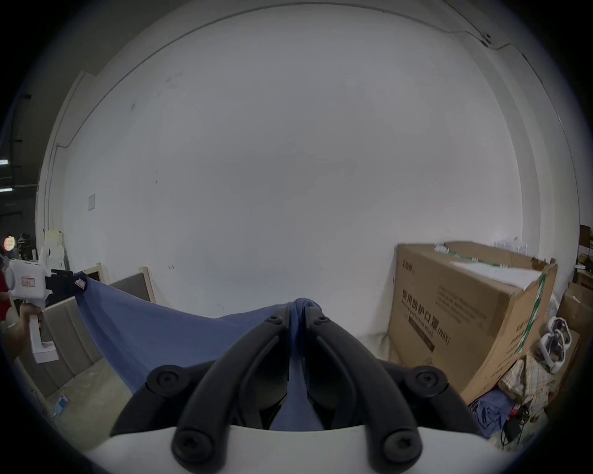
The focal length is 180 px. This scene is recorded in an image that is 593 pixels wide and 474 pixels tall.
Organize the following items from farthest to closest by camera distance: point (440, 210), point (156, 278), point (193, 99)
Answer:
point (156, 278), point (193, 99), point (440, 210)

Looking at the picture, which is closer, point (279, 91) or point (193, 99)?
point (279, 91)

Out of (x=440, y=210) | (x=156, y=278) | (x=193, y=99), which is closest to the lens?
(x=440, y=210)

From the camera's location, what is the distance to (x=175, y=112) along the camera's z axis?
0.786 m

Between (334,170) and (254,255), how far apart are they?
0.547 metres

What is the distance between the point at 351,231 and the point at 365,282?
0.856ft

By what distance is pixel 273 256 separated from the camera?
32.42 inches

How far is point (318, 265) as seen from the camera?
31.74 inches

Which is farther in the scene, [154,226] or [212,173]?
[154,226]

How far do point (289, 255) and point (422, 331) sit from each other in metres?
0.653

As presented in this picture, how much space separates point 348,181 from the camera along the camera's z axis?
0.744 m

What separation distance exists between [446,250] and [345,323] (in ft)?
1.988

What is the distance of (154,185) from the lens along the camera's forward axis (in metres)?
0.853

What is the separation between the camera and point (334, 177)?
2.456ft

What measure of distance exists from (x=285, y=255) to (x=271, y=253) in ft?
0.224

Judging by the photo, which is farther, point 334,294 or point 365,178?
point 334,294

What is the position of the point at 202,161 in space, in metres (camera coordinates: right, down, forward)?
(-0.507, -0.409, 0.805)

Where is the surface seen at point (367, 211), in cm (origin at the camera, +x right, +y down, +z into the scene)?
(32.1, -11.7, 75.2)

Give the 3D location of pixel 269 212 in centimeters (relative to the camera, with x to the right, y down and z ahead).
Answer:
(-12.4, -11.6, 80.0)

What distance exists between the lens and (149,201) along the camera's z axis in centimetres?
86.9

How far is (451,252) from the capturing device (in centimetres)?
52.0

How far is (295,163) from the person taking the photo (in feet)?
2.493

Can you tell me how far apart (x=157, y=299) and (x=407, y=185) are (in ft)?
5.508
